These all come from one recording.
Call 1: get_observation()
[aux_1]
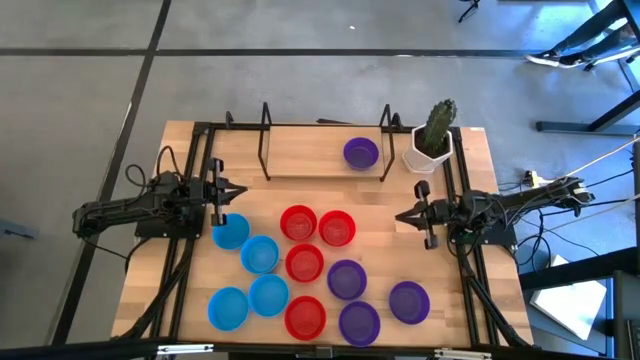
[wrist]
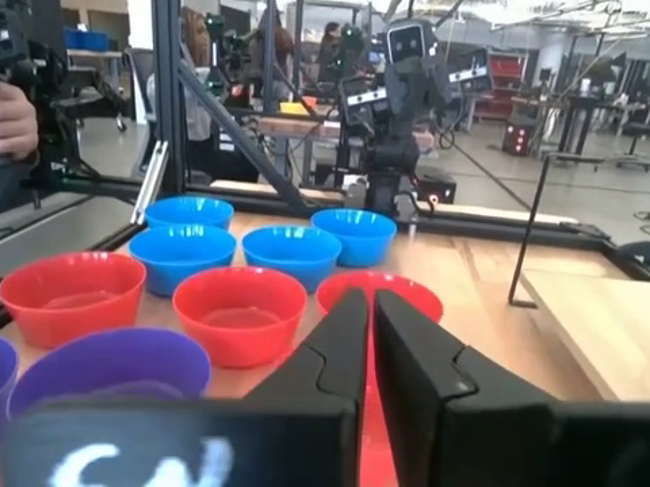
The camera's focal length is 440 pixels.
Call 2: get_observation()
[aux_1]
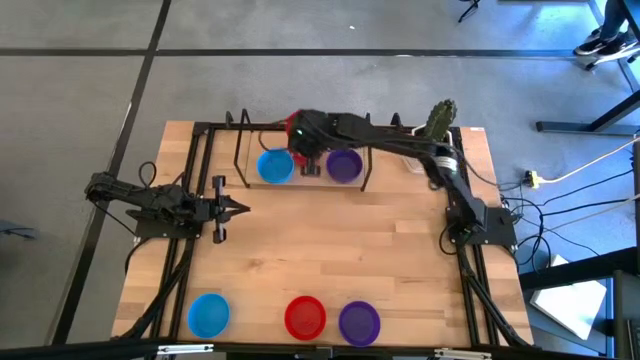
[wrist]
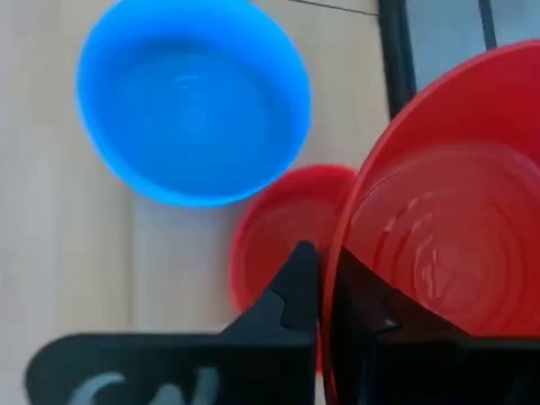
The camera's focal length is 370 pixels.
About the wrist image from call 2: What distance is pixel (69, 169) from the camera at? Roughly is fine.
approx. 210 millimeters
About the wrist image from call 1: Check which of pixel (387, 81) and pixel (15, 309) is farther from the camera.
pixel (387, 81)
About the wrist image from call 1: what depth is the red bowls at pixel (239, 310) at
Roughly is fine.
approx. 431 millimeters
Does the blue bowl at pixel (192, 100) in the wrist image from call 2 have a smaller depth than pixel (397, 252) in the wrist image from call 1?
yes
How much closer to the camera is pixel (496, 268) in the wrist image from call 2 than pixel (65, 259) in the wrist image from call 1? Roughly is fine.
273 millimeters
